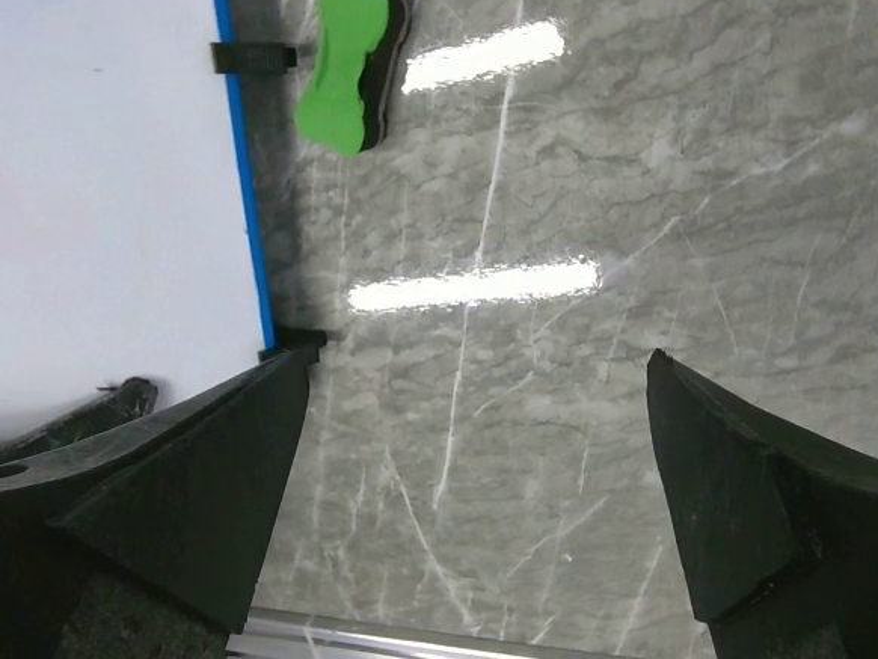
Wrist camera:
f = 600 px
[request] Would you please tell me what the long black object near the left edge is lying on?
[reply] The white board
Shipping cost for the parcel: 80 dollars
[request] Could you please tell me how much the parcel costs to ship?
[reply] 80 dollars
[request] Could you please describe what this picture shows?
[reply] A gripper's two dark fingers are over a grey marble-patterned surface, with a blue-edged whiteboard and a green and black eraser to the left and a metal strip along the bottom.
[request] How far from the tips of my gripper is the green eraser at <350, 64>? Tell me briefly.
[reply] Roughly 16.8 cm.
